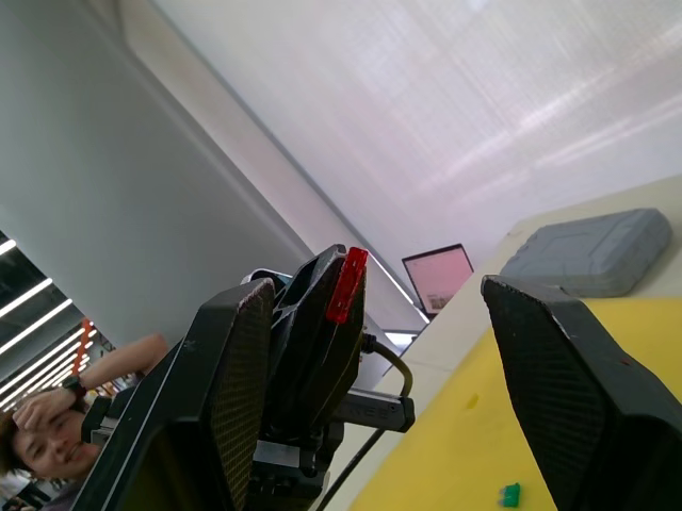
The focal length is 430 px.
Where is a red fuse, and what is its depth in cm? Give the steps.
Pixel: (346, 283)
Edge pixels: (334, 322), (360, 249)
Span in the image = √((360 − 334)² + (322 − 249)²) = 77 px
Actual span ≈ 2.2 cm
Depth = focal length × actual span ÷ span in the image = 430 × 2.2 ÷ 77 = 12.3 cm
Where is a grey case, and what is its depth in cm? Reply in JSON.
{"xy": [591, 252], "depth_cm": 55.5}
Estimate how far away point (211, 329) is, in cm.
7.1
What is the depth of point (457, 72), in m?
0.913
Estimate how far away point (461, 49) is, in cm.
86.7
